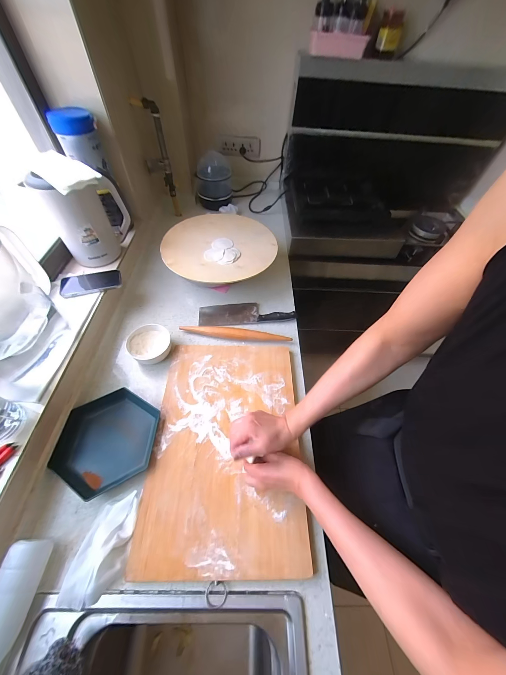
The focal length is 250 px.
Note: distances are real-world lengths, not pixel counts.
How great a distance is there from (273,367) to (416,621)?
0.462 metres

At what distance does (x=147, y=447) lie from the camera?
1.738 ft

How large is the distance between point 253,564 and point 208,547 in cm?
8.2

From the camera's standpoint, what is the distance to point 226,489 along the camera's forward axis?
482mm

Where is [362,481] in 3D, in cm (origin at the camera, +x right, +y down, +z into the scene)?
(19.4, 25.4, 43.9)

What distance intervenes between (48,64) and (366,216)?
103.4cm

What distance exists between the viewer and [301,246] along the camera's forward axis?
36.24 inches

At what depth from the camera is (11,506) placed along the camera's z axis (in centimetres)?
42.9

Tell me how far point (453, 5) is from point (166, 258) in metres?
1.396

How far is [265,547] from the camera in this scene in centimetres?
43.7

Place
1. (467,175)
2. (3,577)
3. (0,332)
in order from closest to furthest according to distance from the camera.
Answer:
(3,577)
(0,332)
(467,175)

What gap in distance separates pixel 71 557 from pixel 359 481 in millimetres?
522

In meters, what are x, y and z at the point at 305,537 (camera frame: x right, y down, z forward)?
(0.094, 0.357, 0.444)

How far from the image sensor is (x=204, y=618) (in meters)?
0.398

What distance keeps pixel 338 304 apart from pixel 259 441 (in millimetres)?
912

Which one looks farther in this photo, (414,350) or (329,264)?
(329,264)

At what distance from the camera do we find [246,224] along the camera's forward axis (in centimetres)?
87.6

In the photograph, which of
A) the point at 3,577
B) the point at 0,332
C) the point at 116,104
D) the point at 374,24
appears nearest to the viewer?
the point at 3,577

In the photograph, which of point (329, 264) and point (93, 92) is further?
point (329, 264)

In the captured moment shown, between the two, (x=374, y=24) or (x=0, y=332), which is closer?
(x=0, y=332)

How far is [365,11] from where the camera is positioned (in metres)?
0.895

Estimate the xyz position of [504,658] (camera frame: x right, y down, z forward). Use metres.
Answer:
(0.193, 0.245, 0.190)

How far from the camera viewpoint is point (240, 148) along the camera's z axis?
47.31 inches
